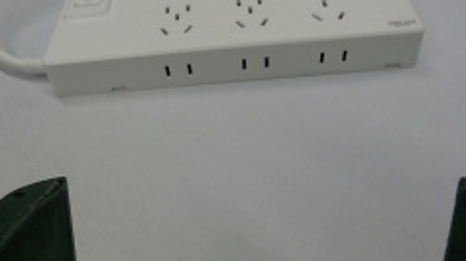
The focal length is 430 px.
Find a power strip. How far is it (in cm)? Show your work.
Location: (313, 18)
Endpoints: (52, 42), (412, 10)
Span in pixels = √((412 - 52)² + (42 - 10)²) = 361 px
Physical span ≈ 20.8 cm
Depth = focal length × physical span / span in pixels = 430 × 20.8 / 361 = 24.8 cm
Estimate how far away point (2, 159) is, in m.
0.227
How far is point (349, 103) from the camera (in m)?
0.232
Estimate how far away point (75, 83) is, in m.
0.249
